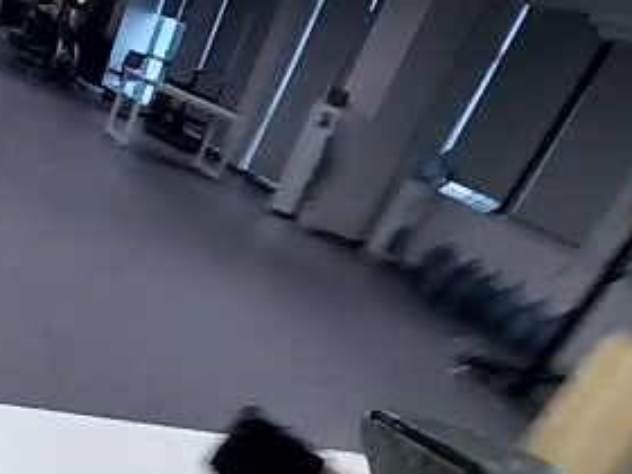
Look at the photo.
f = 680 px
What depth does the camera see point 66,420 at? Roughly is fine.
From where the picture was taken, point 66,420 is about 45 centimeters away.
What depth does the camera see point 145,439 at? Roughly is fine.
From where the picture was taken, point 145,439 is about 48 centimeters away.
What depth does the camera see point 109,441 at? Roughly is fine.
From where the picture was taken, point 109,441 is about 45 centimeters away.
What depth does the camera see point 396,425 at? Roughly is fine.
From where the picture was taken, point 396,425 is about 9 centimeters away.
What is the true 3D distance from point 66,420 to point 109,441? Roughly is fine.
The distance from point 66,420 to point 109,441 is 3 centimeters.
